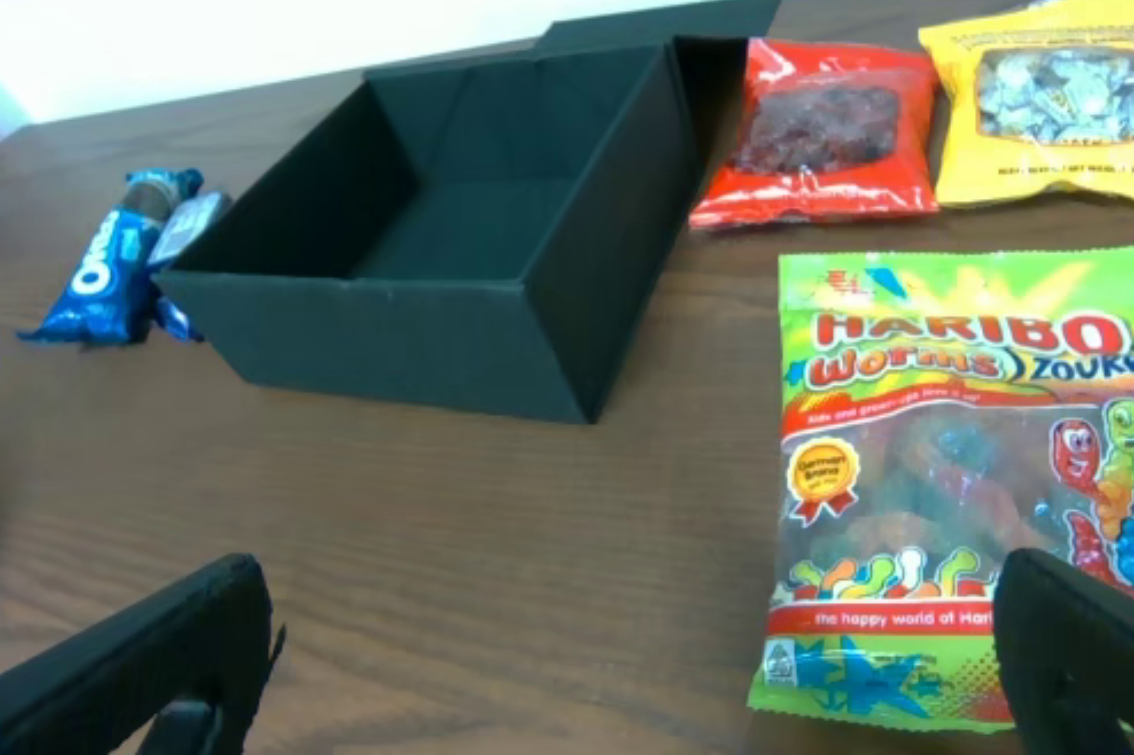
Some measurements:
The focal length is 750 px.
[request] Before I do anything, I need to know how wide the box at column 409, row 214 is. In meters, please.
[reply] Approx. 0.206 meters.
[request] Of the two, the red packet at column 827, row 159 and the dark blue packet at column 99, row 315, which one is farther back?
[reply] The dark blue packet.
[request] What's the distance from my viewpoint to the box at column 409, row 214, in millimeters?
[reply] Approx. 457 millimeters.
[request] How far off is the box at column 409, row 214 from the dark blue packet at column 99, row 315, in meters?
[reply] Approx. 0.193 meters.
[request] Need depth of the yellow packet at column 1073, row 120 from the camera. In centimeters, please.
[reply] Approx. 32.3 centimeters.
